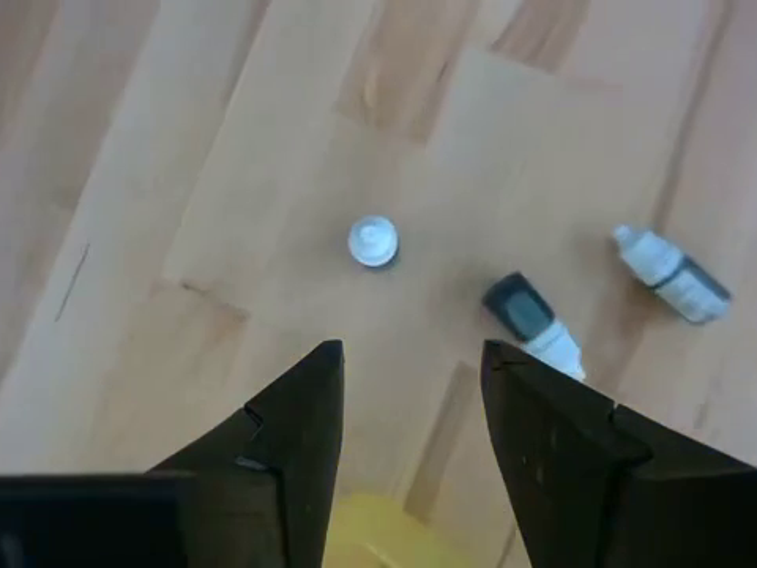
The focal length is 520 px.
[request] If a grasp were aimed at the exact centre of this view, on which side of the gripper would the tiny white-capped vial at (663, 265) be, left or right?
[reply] Right.
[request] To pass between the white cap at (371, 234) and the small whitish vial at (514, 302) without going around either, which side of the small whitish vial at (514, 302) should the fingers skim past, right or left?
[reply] Left.
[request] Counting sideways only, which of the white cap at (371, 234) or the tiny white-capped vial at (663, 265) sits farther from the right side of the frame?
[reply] The white cap.
